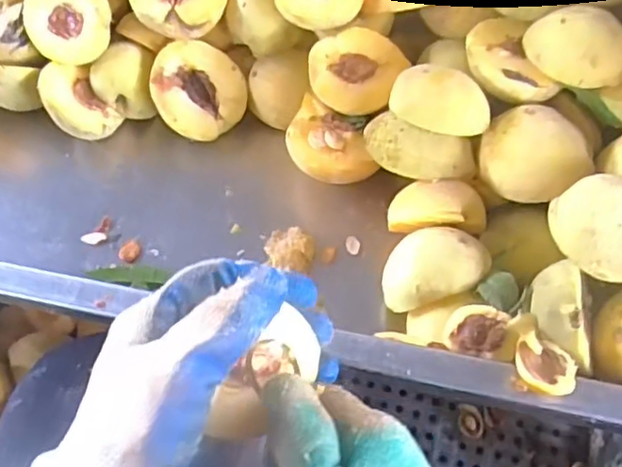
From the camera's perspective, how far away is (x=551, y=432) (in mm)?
332

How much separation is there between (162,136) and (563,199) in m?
0.315

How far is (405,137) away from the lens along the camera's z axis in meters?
0.399

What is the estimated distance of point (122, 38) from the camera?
1.654ft

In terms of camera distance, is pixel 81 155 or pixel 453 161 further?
pixel 81 155

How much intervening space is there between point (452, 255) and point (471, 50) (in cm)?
13.9

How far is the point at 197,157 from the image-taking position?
502mm

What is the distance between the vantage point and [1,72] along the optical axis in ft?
1.598

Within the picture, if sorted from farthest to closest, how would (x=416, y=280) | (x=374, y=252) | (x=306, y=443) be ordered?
(x=374, y=252)
(x=416, y=280)
(x=306, y=443)

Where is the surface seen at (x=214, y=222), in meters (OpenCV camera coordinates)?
(-0.069, -0.008, 0.456)

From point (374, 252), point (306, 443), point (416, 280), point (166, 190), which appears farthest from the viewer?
point (166, 190)

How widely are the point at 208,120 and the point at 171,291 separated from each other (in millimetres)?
233

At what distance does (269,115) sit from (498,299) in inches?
9.08

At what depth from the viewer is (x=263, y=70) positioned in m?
0.489

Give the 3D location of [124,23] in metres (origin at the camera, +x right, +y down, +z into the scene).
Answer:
(-0.148, -0.167, 0.504)

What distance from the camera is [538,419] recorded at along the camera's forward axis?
0.334m

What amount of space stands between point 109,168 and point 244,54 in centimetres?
14.1

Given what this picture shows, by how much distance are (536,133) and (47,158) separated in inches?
14.78

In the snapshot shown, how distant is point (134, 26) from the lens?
0.502 metres

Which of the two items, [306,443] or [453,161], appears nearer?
[306,443]

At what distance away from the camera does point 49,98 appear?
0.477 m

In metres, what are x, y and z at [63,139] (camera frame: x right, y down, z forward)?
(-0.209, -0.079, 0.538)

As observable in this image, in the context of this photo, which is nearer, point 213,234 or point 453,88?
point 453,88
